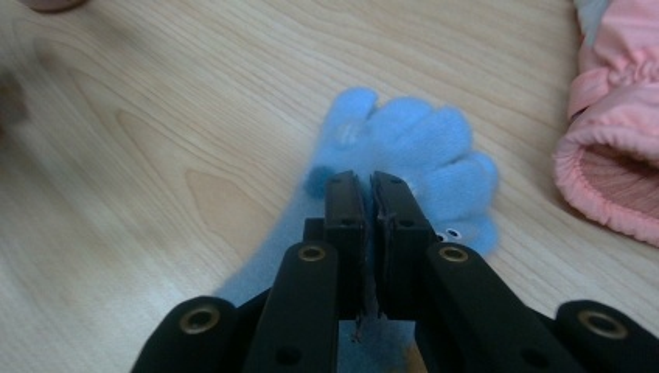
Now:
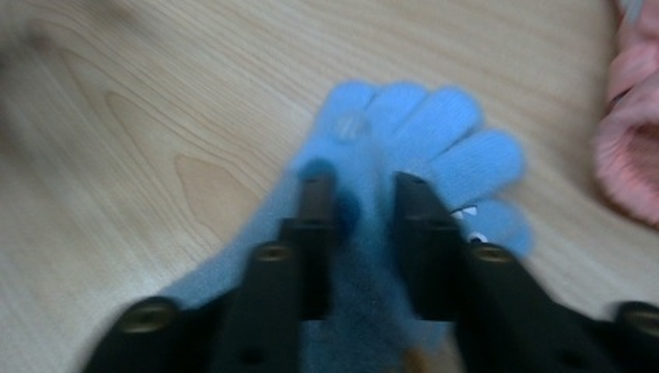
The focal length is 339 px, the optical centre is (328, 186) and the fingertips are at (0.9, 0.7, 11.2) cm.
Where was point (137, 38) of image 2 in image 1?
[143, 57]
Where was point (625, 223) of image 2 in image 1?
[582, 223]
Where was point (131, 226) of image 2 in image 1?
[149, 236]
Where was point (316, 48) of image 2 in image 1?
[311, 67]
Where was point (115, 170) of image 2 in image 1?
[131, 185]
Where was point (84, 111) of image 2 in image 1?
[97, 129]
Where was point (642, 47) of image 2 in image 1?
[596, 71]
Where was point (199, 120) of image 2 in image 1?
[206, 136]
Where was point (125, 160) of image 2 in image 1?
[139, 176]
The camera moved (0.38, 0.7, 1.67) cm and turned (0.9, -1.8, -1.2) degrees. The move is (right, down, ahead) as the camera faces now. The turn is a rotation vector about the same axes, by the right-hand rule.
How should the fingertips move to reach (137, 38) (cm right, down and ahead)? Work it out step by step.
In image 1: (143, 57)
Lens distortion: small
With the camera's turn undone = (143, 57) rotated by (-0.9, 1.8, 1.2) degrees = (160, 61)
Parallax in x = 160 − 137 = 23 px
Pixels from centre = 160 − 328 = -168 px
Depth = (focal length × move right − pixels from centre × move ahead) / parallax = (339 × 0.38 − (-168) × 1.67) / 23 = (128.82 − (-280.56)) / 23 = 409.38 / 23 = 17.8 cm
Right of the camera ≈ -10.2 cm
Down from the camera ≈ -7.9 cm
Offset = (right, down, depth) − fingertips = (-10.2, -7.9, 17.8) − (0.9, 0.7, 11.2) = (-11.1, -8.6, 6.6) cm
If I closed now, would that point be between the fingertips? no
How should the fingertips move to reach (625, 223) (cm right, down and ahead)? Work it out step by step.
In image 1: (582, 223)
Lens distortion: small
With the camera's turn undone = (582, 223) rotated by (-0.9, 1.8, 1.2) degrees = (599, 235)
Parallax in x = 599 − 625 = -26 px
Pixels from centre = 599 − 328 = 271 px
Depth = (focal length × move right − pixels from centre × move ahead) / parallax = (339 × 0.38 − 271 × 1.67) / (-26) = (128.82 − 452.57) / (-26) = -323.75 / (-26) = 12.5 cm
Right of the camera ≈ 11.1 cm
Down from the camera ≈ 1.4 cm
Offset = (right, down, depth) − fingertips = (11.1, 1.4, 12.5) − (0.9, 0.7, 11.2) = (10.2, 0.7, 1.3) cm
If I closed now, would that point be between the fingertips? no
